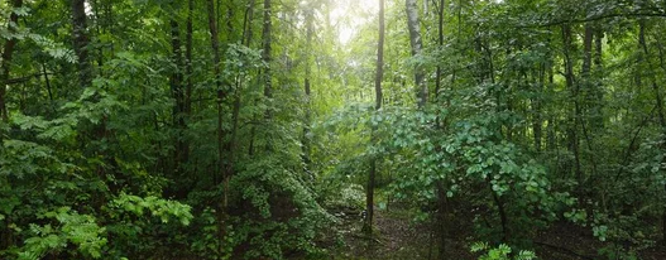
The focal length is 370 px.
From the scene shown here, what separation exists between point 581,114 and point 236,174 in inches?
257

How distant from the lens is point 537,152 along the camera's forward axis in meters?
7.14

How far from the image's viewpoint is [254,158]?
7.63m

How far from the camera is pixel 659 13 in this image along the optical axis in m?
5.10

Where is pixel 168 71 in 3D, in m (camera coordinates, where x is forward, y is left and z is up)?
(6.55, 2.92, 1.04)

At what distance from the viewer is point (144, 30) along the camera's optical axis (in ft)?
23.8

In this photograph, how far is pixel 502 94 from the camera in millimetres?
5759

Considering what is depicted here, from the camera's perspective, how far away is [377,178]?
1512 cm

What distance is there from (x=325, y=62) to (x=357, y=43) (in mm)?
8184

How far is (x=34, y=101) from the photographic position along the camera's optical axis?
6161 mm

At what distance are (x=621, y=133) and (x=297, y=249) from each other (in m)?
6.85

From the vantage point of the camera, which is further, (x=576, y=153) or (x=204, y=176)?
(x=204, y=176)

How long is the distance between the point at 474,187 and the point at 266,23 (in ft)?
19.2

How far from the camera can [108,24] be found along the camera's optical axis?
21.0 ft

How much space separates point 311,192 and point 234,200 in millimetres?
1660

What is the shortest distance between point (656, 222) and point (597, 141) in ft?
14.0

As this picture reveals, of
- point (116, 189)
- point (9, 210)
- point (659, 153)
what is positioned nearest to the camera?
point (9, 210)

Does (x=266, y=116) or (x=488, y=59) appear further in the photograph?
(x=266, y=116)

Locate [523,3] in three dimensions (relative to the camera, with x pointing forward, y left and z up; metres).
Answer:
(6.86, -3.48, 2.32)

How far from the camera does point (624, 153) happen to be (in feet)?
26.0

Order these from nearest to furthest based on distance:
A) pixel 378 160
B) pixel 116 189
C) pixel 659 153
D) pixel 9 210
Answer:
1. pixel 9 210
2. pixel 659 153
3. pixel 116 189
4. pixel 378 160

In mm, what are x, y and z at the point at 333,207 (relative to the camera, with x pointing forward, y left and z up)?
(10733, 7, -2234)

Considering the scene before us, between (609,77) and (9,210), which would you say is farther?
(609,77)
